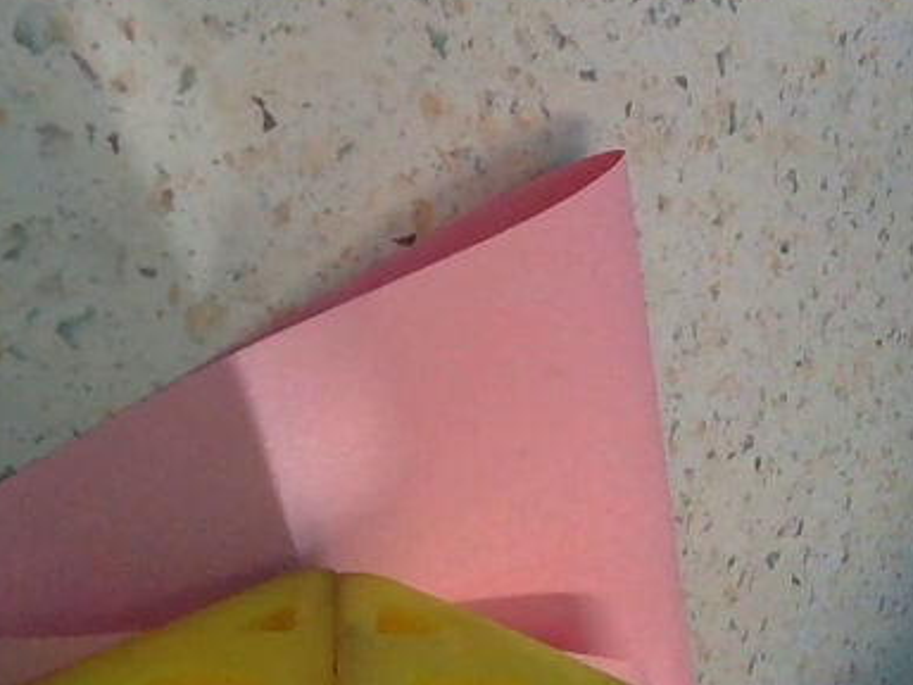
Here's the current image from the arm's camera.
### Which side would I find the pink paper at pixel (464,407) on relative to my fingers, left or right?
right

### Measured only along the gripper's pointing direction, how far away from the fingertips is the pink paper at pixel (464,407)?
approximately 17 mm

